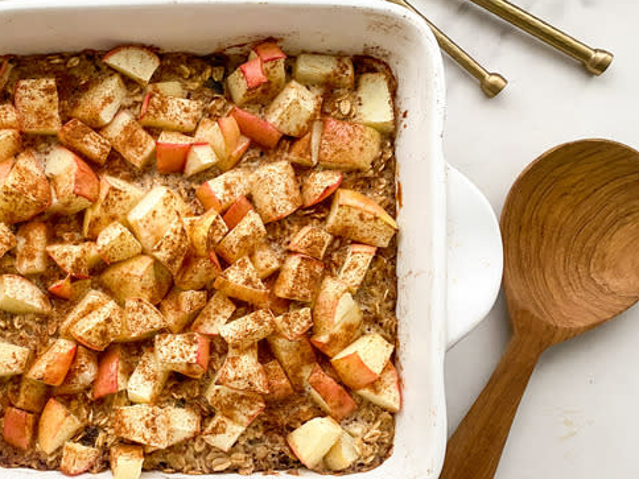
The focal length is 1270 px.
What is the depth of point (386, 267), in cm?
58.4
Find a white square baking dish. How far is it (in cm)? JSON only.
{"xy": [201, 40], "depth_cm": 58.1}
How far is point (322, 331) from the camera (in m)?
0.574
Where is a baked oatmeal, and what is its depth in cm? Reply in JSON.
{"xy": [184, 261], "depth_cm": 58.0}
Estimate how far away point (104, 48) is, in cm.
58.9
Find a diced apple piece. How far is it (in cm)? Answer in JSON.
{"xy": [334, 317], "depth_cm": 56.9}
